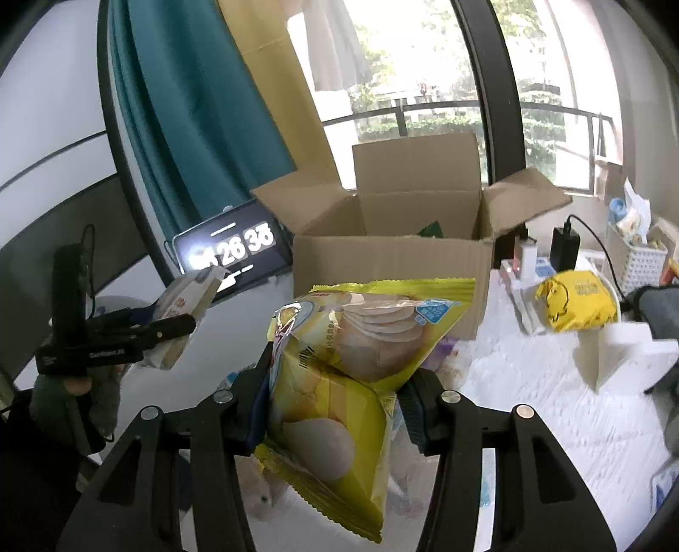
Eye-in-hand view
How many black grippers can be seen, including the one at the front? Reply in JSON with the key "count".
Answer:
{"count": 2}
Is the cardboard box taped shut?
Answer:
No, its flaps are open.
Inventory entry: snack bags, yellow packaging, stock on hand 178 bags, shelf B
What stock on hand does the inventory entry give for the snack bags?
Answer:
The stock on hand is 178 bags.
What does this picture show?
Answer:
A shiny yellow snack bag is held above a white-covered table, with an open cardboard box and a bright window behind it.
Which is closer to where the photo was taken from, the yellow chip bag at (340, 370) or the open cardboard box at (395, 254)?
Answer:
The yellow chip bag
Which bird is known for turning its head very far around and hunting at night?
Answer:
The owl
